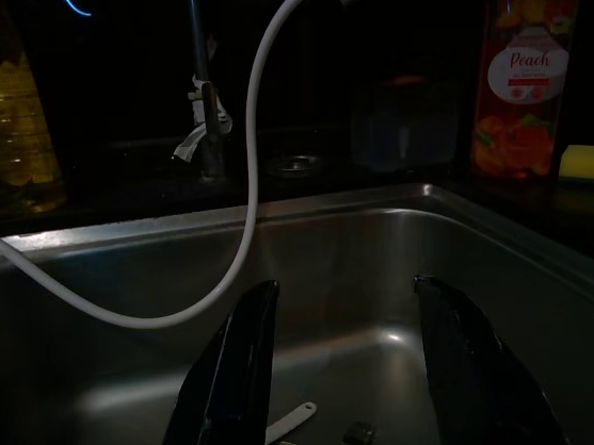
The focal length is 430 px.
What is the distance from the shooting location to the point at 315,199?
1.652 ft

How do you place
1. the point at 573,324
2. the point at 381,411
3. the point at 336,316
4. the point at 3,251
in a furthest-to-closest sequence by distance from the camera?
the point at 336,316 > the point at 381,411 > the point at 3,251 > the point at 573,324

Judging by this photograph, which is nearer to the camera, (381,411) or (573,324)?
(573,324)

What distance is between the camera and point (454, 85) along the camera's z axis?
0.524 meters

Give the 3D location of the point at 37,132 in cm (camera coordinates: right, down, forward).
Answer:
(-26.3, -9.2, 44.6)

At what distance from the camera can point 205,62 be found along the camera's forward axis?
467 mm

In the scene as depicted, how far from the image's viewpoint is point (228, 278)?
1.514ft

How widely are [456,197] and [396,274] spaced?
11.5 cm

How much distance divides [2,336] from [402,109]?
47.9cm

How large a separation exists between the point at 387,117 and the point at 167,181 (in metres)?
0.277

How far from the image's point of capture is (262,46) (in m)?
0.407

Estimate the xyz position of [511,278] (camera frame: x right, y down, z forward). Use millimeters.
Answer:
(197, 51, 387)

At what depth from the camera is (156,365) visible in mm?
489

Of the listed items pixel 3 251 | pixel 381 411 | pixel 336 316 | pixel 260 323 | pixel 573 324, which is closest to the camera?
pixel 260 323

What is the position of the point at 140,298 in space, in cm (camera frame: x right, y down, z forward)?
(-16.9, 8.2, 46.6)

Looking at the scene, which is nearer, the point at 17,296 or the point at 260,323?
the point at 260,323

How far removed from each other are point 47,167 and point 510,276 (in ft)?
1.562

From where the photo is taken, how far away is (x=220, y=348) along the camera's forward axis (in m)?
0.081

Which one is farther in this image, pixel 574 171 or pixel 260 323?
pixel 574 171

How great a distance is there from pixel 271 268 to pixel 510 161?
293 millimetres

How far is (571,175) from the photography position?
0.449 metres

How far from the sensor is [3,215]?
454 mm

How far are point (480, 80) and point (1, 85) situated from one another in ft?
1.598
